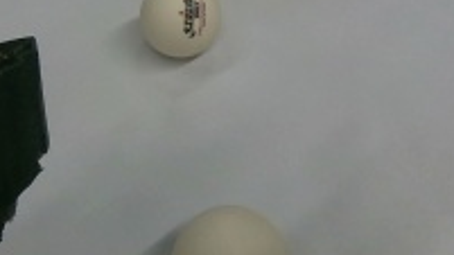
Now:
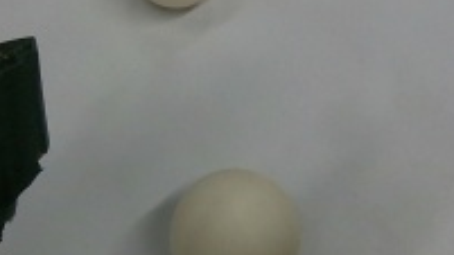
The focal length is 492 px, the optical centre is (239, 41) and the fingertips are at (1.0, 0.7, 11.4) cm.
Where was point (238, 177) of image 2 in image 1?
[233, 212]
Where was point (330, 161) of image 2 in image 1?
[322, 198]
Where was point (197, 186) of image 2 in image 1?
[196, 221]
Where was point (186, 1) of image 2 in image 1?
[190, 51]
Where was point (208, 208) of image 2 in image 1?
[205, 239]
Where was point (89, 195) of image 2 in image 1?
[94, 228]
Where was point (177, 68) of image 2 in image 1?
[180, 113]
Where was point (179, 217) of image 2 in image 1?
[178, 249]
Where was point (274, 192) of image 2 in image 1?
[266, 226]
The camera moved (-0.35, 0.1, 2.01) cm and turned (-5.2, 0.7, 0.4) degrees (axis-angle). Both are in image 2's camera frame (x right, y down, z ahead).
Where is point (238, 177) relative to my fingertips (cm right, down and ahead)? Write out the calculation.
Match in image 1: (233, 212)
Lens distortion: small
With the camera's turn undone = (233, 212) rotated by (5.2, -0.7, -0.4) degrees = (228, 163)
Disparity in y = 163 - 177 = -14 px
Pixels from centre = 163 - 41 = 122 px
Depth = (focal length · move down - pixels from centre · move ahead) / disparity = (492 · 0.1 - 122 · 2.01) / (-14) = (49.2 - 245.22) / (-14) = -196.02 / (-14) = 14.0 cm
Right of the camera = (x - centre x) · depth / focal length = (238 - 239) · 14.0 / 492 = 0.0 cm
Down from the camera = (y - centre y) · depth / focal length = (177 - 41) · 14.0 / 492 = 3.9 cm
From the fingertips = (right, down, depth) - fingertips = (0.0, 3.9, 14.0) - (1.0, 0.7, 11.4) = (-1.0, 3.2, 2.6) cm
Would closing now pinch that exact spot? no
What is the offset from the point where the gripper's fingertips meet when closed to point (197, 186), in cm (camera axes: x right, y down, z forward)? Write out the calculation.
Match in image 1: (196, 221)
Lens distortion: small, but the shift is too small to rely on once the turn is undone
Estimated depth ≈ 15.0 cm
Right of the camera = (x - centre x) · depth / focal length = (197 - 239) · 15.0 / 492 = -1.3 cm
Down from the camera = (y - centre y) · depth / focal length = (186 - 41) · 15.0 / 492 = 4.4 cm
From the fingertips = (right, down, depth) - fingertips = (-1.3, 4.4, 15.0) - (1.0, 0.7, 11.4) = (-2.3, 3.7, 3.6) cm
Would closing now pinch that exact spot? no
